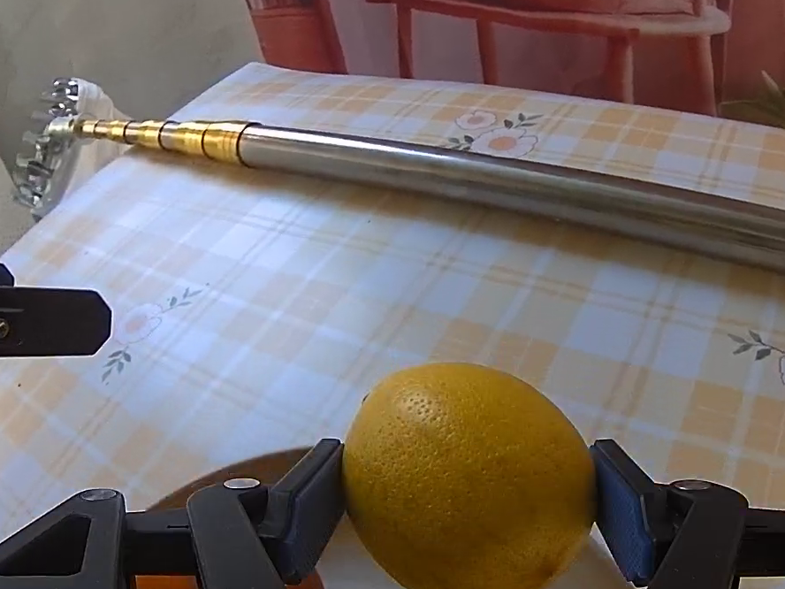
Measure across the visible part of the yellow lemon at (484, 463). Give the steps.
Physical span ≈ 4.6 cm
Opposite edges: (381, 567), (548, 400)
Apparent span = sqrt((548 - 381)^2 + (567 - 400)^2) = 236 px
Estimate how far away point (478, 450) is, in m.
0.116
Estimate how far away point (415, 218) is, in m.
0.345
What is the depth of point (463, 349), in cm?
27.2
